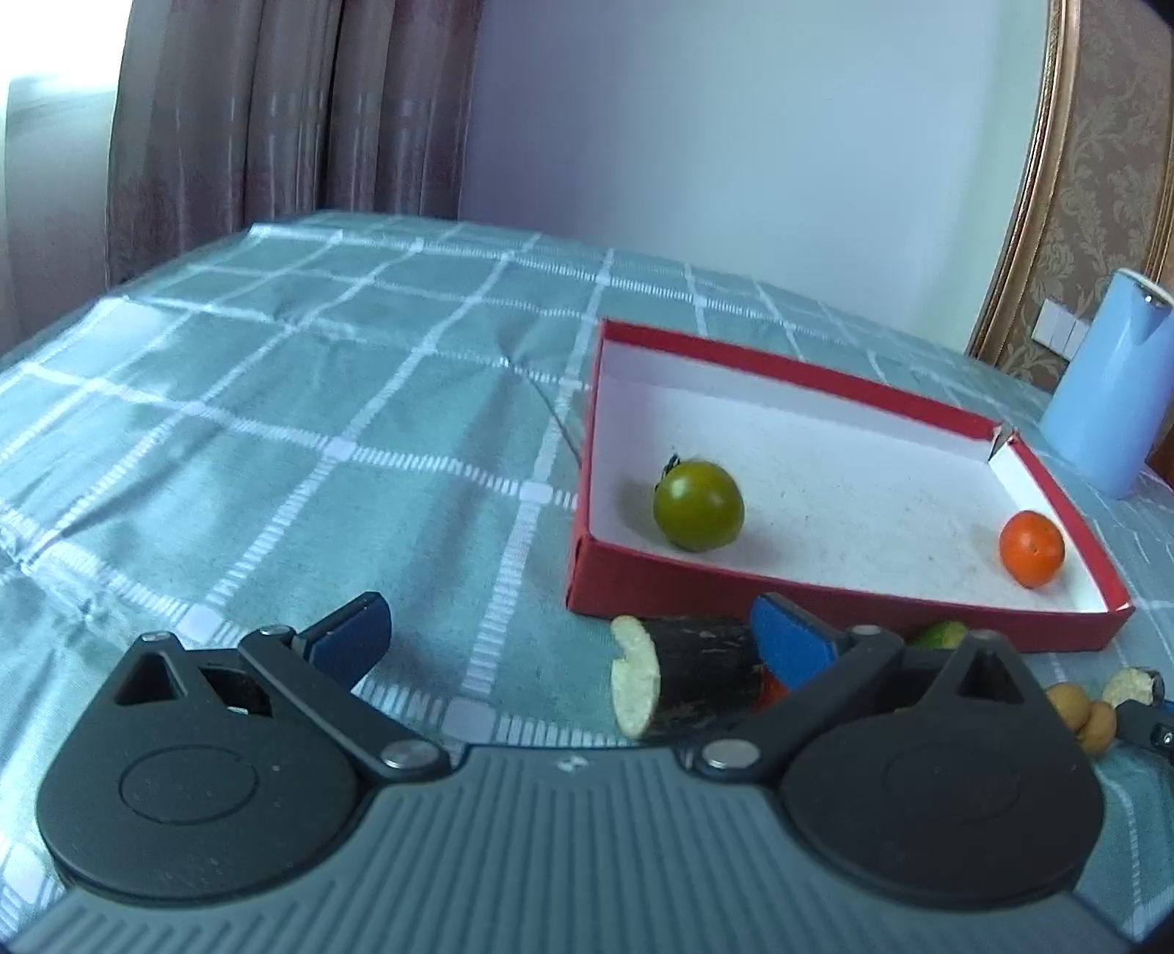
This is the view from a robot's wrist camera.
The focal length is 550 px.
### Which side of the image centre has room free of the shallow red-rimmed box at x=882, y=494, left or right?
left

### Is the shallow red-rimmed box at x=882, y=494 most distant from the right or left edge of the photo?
left

